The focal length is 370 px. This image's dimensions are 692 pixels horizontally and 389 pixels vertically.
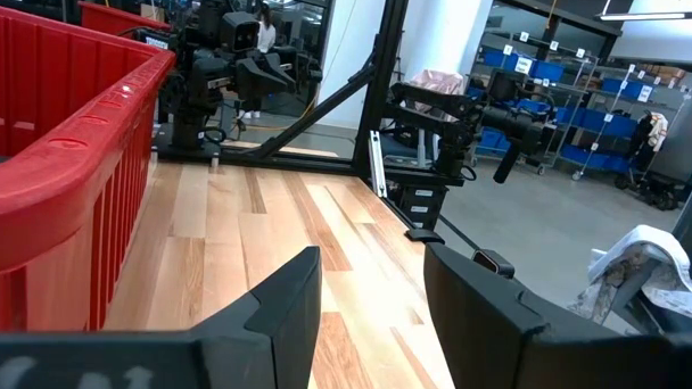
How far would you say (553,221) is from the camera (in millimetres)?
3768

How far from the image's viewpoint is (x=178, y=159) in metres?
0.707

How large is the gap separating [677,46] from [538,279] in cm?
429.6

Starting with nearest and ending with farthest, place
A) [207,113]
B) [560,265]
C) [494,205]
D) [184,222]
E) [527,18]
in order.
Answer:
[184,222], [207,113], [560,265], [494,205], [527,18]

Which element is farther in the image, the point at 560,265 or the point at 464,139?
the point at 560,265

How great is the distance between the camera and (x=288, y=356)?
65 millimetres

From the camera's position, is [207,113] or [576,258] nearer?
[207,113]

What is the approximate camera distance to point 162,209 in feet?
1.681

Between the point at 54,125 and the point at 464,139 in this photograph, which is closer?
the point at 54,125

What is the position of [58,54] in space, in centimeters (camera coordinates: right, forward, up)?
(-38.5, 48.6, 18.8)

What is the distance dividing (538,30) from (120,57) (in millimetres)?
5779

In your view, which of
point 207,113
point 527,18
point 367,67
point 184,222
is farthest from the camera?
point 527,18

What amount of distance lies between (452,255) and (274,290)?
1.82 inches

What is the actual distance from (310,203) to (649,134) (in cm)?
597.9

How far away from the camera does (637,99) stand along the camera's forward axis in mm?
4958

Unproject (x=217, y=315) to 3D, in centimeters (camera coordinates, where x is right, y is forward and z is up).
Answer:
(-2.3, 6.5, -2.2)

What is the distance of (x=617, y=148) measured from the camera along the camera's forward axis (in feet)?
16.926

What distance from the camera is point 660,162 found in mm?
4922

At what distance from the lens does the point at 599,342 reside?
0.044 meters

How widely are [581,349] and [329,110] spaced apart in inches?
30.04

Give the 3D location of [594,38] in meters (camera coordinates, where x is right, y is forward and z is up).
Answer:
(3.429, 5.077, 2.159)

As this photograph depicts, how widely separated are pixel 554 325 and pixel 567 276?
10.076ft

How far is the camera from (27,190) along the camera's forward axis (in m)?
0.076
